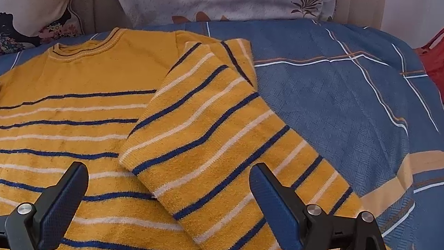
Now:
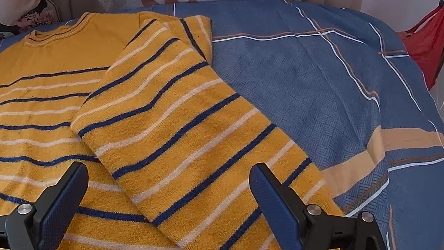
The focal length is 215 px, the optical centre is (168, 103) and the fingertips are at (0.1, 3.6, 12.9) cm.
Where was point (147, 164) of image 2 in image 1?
[207, 202]
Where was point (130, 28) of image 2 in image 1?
[166, 48]
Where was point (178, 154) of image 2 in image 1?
[238, 191]
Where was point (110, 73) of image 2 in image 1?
[157, 100]
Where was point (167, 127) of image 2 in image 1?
[225, 163]
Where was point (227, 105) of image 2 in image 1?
[280, 138]
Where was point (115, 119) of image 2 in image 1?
[171, 154]
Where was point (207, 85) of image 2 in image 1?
[262, 118]
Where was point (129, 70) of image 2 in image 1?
[177, 99]
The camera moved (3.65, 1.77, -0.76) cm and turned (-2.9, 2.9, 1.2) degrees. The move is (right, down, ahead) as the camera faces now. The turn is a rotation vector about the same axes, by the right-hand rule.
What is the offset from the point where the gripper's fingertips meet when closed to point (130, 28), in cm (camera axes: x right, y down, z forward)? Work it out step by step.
Match in image 1: (166, 48)
Lens distortion: too large to triangulate
Estimated depth ≈ 28.5 cm
Right of the camera ≈ -5.4 cm
Down from the camera ≈ -10.5 cm
From the fingertips = (right, down, depth) - fingertips = (-5.4, -10.5, 28.5) - (0.1, 3.6, 12.9) = (-5.5, -14.1, 15.6) cm
Between the fingers? no
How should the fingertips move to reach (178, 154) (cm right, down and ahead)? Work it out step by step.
Match in image 1: (238, 191)
Lens distortion: too large to triangulate
Estimated depth ≈ 14.9 cm
Right of the camera = (x - centre x) · depth / focal length = (178 - 168) · 14.9 / 215 = 0.7 cm
Down from the camera = (y - centre y) · depth / focal length = (154 - 103) · 14.9 / 215 = 3.5 cm
From the fingertips = (right, down, depth) - fingertips = (0.7, 3.5, 14.9) - (0.1, 3.6, 12.9) = (0.6, -0.1, 2.0) cm
Between the fingers? no
